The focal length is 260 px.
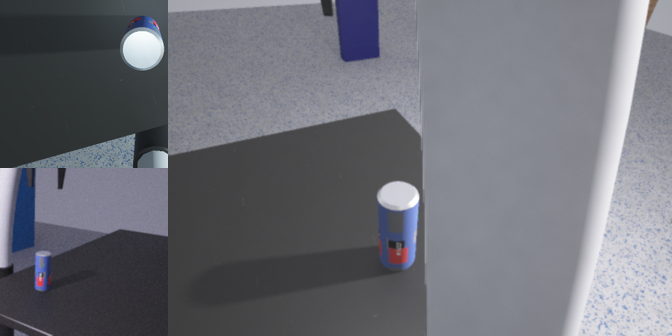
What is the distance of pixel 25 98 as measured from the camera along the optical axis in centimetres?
51.7

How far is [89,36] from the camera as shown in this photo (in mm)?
448

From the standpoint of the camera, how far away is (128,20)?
0.423 m

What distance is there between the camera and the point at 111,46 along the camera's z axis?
0.445 metres
